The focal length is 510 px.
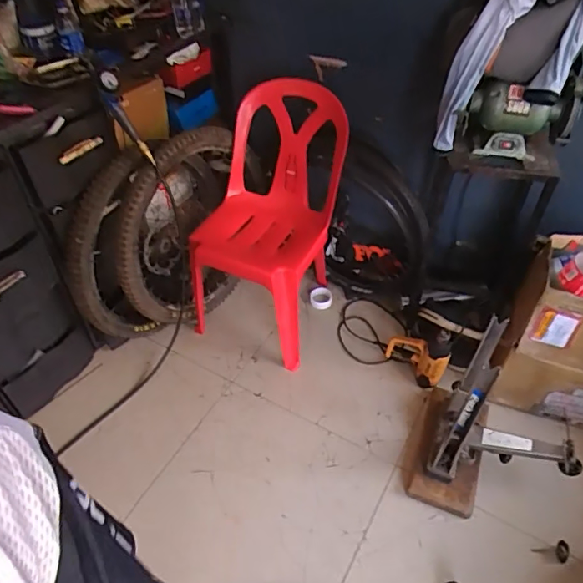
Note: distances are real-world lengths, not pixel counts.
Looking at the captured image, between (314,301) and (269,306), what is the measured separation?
0.176 meters

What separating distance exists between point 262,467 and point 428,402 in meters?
0.558

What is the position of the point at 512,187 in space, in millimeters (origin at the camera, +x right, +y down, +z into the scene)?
(628, -296, 1440)

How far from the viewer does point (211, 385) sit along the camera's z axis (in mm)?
1689

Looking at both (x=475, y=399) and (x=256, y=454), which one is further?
(x=256, y=454)

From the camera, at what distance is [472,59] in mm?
1215

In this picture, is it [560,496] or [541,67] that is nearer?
[541,67]

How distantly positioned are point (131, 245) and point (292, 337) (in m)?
0.573

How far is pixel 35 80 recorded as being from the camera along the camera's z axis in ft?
4.695

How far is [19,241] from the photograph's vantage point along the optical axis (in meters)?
1.304

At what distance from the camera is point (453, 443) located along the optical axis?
134.4 cm

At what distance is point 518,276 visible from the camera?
1657 mm

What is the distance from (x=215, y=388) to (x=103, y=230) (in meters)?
0.618

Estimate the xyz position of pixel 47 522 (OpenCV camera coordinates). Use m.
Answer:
(-0.121, 0.115, 0.251)

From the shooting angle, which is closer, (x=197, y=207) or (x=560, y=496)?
(x=560, y=496)

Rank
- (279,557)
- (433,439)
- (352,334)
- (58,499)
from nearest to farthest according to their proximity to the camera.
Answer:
(58,499), (279,557), (433,439), (352,334)

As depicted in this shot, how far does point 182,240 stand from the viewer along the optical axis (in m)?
1.721

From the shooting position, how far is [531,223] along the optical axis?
150.5cm

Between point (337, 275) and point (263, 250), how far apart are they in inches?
17.98

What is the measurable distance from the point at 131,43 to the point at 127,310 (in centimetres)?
83.8

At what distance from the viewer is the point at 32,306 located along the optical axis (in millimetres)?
1447

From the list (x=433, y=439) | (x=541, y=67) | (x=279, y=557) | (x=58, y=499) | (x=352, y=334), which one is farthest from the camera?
(x=352, y=334)

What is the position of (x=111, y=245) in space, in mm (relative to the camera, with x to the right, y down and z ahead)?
(-525, -133, 1476)
